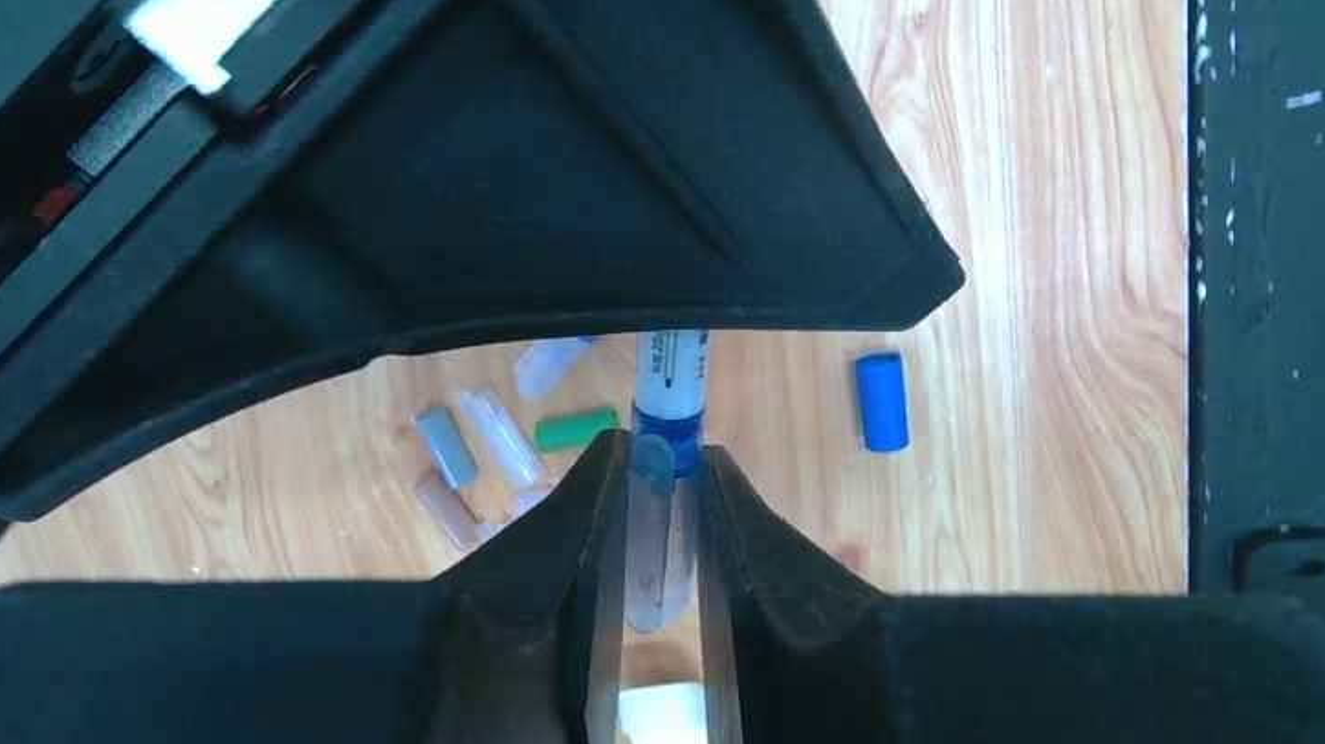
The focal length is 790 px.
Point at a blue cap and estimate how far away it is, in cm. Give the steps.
Pixel: (880, 367)
Edge pixels: (877, 353), (887, 452)
Apparent size = √((887 - 877)² + (452 - 353)²) = 100 px
Actual size ≈ 3.4 cm
Distance = focal length × actual size / apparent size = 790 × 3.4 / 100 = 26.9 cm
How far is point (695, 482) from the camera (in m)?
0.130
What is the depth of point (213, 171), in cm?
7.1
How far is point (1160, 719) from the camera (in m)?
0.031
